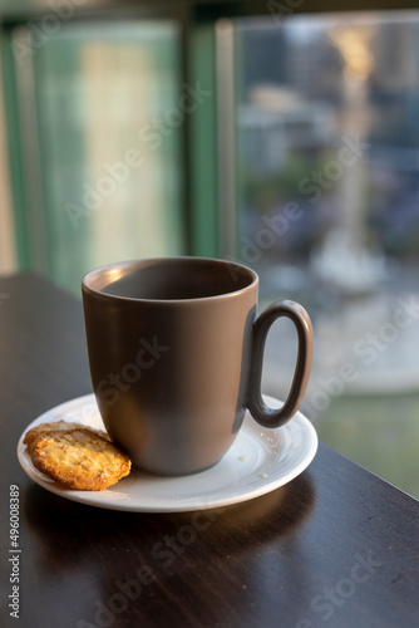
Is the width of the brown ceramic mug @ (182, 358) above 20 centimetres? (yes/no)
no
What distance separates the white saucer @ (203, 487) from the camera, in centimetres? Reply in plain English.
The white saucer @ (203, 487) is at a depth of 56.4 centimetres.
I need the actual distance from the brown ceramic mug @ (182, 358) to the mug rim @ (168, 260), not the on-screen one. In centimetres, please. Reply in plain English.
The distance of the brown ceramic mug @ (182, 358) from the mug rim @ (168, 260) is about 9.0 centimetres.
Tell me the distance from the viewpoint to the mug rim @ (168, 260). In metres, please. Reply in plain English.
From the lens, the mug rim @ (168, 260) is about 0.628 metres away.
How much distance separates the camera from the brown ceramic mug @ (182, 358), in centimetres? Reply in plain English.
The camera is separated from the brown ceramic mug @ (182, 358) by 55.4 centimetres.
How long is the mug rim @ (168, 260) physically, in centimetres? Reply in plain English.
In real life, the mug rim @ (168, 260) is about 8.8 centimetres long.
